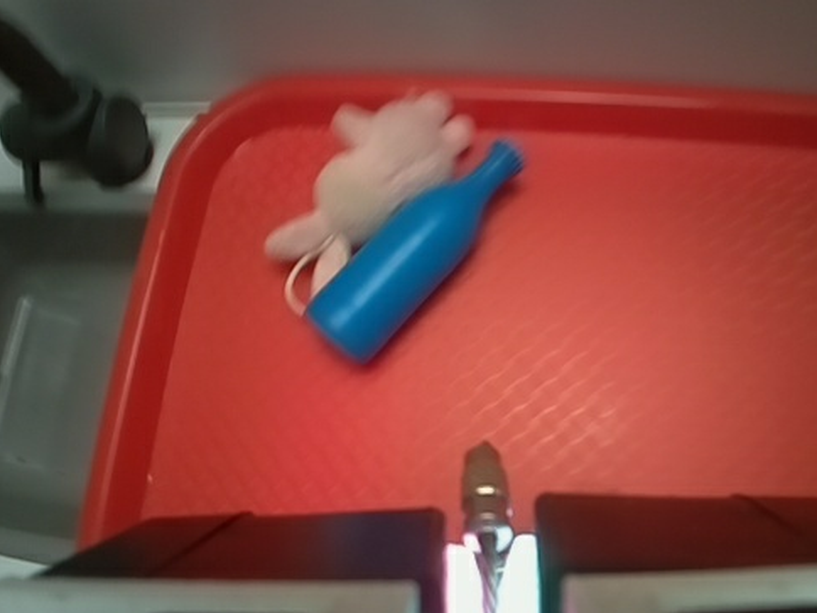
(1) What's the span of the blue bottle along its longest direction? No need to be exact.
Solution: 12 centimetres
(2) Not the length, the width: how wide is the blue bottle? No need to be exact.
Solution: 3 centimetres
(3) Give the depth of the blue bottle relative to the camera. No need to be exact.
Solution: 23 centimetres
